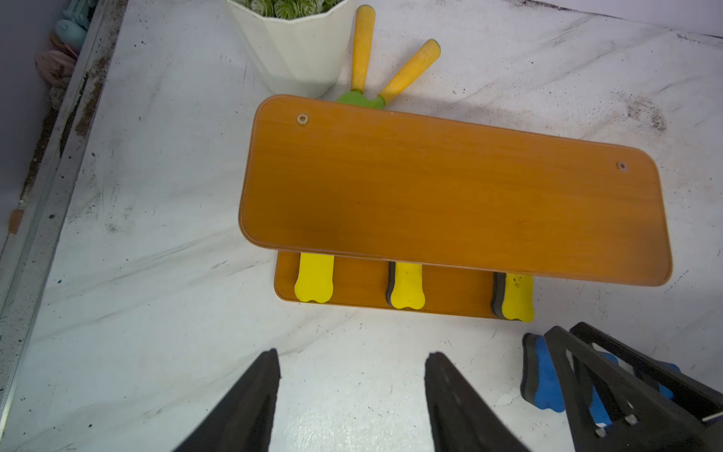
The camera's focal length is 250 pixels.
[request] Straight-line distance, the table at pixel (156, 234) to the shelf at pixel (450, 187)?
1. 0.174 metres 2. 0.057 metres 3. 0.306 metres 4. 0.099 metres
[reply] 3
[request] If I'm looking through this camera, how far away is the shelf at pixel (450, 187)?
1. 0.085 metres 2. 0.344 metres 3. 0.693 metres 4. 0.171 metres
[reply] 4
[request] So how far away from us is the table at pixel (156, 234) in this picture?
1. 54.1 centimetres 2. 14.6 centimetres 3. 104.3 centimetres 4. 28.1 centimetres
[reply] 4
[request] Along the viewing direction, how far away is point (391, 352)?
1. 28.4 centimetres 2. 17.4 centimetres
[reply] 1
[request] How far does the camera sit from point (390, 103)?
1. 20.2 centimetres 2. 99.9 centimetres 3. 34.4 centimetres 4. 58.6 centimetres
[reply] 3
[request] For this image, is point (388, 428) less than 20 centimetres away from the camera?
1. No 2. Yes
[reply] 1
